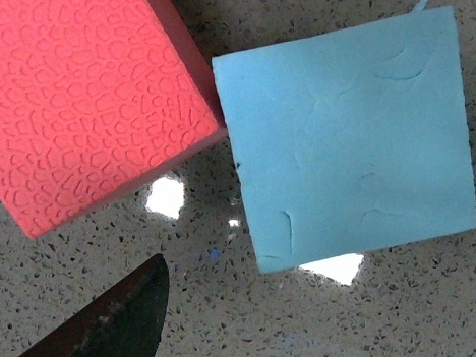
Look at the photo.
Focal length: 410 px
true width of the block near <346, 120> (meters): 0.061
the block near <346, 120> camera distance (meters): 0.105
